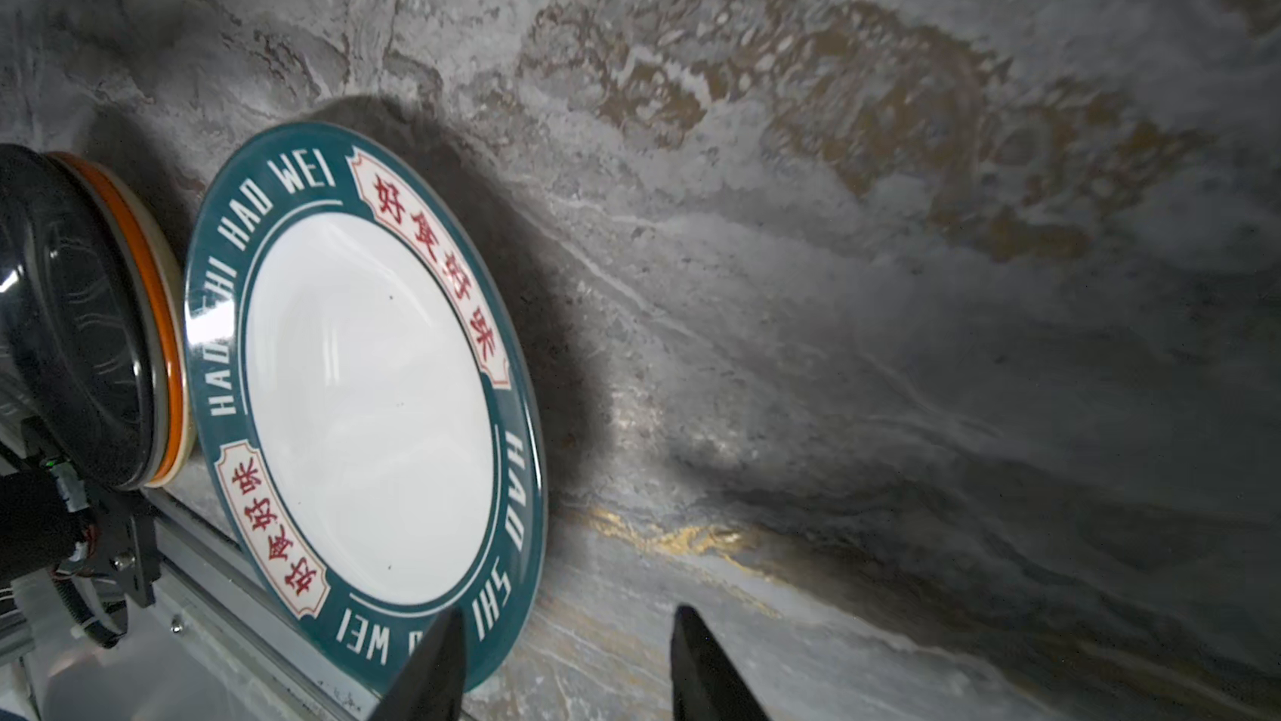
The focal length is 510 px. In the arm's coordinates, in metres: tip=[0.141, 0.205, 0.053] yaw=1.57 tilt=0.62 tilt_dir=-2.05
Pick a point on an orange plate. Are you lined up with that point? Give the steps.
Orange plate: pixel (86, 168)
Spot straight below the gripper: (655, 522)
Error right in the image ≈ -0.253 m
Error up in the image ≈ 0.096 m
Image right, in the arm's axes = (cos(yaw), sin(yaw)) = (cos(1.57), sin(1.57)) = (0.001, 1.000)
Image up, in the arm's axes = (-sin(yaw), cos(yaw)) = (-1.000, 0.001)
Move = error right · image right + error up · image up = -0.253 · (0.001, 1.000) + 0.096 · (-1.000, 0.001) = (-0.096, -0.253) m
Goal = tip + move = (0.141, 0.205) + (-0.096, -0.253) = (0.045, -0.048) m
Length of the move = √((-0.096)² + (-0.253)²) = 0.271 m
Lined up (within 0.02 m)? 0.271 ≥ 0.02, so no
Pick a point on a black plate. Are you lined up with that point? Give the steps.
Black plate: pixel (60, 292)
Spot straight below the gripper: (655, 522)
Error right in the image ≈ -0.299 m
Error up in the image ≈ 0.045 m
Image right, in the arm's axes = (cos(yaw), sin(yaw)) = (cos(1.57), sin(1.57)) = (0.001, 1.000)
Image up, in the arm's axes = (-sin(yaw), cos(yaw)) = (-1.000, 0.001)
Move = error right · image right + error up · image up = -0.299 · (0.001, 1.000) + 0.045 · (-1.000, 0.001) = (-0.045, -0.299) m
Goal = tip + move = (0.141, 0.205) + (-0.045, -0.299) = (0.096, -0.094) m
Length of the move = √((-0.045)² + (-0.299)²) = 0.302 m
Lined up (within 0.02 m)? 0.302 ≥ 0.02, so no
